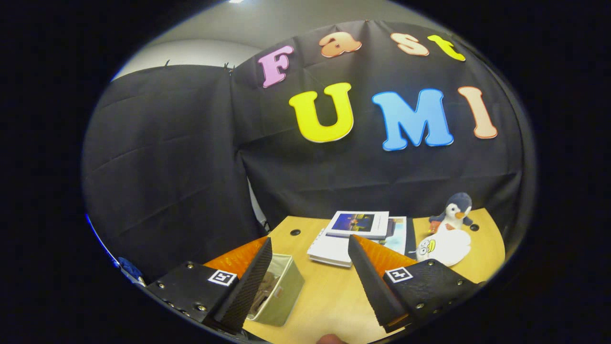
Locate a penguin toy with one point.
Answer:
(453, 210)

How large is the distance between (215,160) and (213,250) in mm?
654

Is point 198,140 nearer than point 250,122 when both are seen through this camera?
Yes

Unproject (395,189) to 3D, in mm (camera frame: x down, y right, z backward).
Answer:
(65, 414, -677)

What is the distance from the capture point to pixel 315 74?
0.645m

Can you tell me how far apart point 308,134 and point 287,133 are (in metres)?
0.134

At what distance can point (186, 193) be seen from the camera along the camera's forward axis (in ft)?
2.190

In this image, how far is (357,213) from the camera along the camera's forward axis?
620mm

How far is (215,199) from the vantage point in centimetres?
83.4

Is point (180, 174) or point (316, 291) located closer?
point (316, 291)

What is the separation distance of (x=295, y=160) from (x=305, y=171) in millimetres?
93

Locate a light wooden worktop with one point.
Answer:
(329, 296)

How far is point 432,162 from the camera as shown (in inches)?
21.75

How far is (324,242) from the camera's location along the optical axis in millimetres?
523

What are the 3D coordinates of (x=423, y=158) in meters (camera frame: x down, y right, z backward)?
(-0.103, 0.515, -0.569)

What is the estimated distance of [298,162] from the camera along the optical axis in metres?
0.865

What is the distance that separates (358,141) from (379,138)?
100mm

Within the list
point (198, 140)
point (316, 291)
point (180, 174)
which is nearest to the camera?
point (316, 291)

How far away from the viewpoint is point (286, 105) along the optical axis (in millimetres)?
776
